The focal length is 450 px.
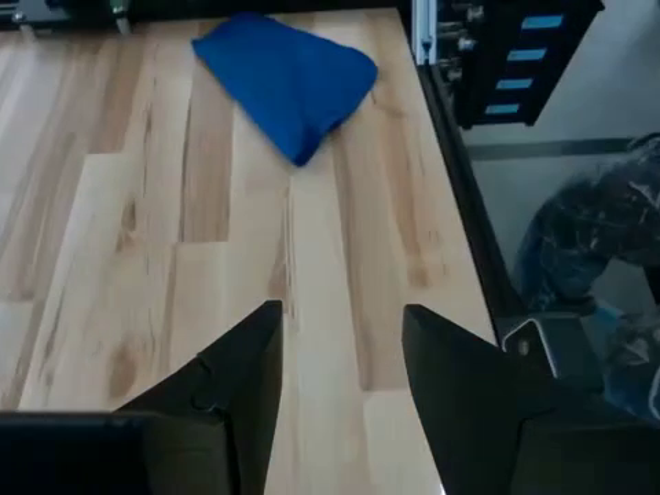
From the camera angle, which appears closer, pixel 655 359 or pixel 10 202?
pixel 10 202

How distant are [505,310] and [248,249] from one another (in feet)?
0.633

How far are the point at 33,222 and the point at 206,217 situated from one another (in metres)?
0.145

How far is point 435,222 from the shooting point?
362 millimetres

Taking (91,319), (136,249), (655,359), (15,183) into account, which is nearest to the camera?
(91,319)

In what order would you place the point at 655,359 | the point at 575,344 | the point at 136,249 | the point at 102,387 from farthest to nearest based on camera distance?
the point at 655,359
the point at 136,249
the point at 102,387
the point at 575,344

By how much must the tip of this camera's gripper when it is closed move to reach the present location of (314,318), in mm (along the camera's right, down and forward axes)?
(-14, 30, 206)

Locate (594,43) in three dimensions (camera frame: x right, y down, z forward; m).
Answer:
(1.134, -0.878, 1.985)

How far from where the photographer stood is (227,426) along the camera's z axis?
0.188 feet

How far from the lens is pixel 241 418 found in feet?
0.213

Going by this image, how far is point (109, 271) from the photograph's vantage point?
32.9 centimetres

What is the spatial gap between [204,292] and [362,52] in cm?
30.4

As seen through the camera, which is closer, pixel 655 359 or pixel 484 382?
pixel 484 382

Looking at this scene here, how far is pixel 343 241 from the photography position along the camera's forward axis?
350 millimetres

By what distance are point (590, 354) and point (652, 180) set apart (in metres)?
0.604

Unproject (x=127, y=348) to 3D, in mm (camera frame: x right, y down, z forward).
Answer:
(-141, 70, 299)

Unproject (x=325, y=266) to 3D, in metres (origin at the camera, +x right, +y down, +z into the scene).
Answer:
(-0.004, 0.014, 0.339)

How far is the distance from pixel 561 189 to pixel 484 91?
13.23 inches

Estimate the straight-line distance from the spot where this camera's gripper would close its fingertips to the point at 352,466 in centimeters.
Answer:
19.2

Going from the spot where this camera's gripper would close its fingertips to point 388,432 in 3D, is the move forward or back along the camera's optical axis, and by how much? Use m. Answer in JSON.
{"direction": "forward", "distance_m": 0.168}

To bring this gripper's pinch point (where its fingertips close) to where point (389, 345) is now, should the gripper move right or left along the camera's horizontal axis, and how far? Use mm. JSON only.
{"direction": "right", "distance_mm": 38}

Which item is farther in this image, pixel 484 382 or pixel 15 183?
pixel 15 183

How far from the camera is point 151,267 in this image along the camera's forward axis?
33.3cm

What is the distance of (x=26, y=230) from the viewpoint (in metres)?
0.346

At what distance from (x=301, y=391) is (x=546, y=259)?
76.5 centimetres

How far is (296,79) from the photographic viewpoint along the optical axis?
0.443 metres

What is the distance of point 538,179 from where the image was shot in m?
1.550
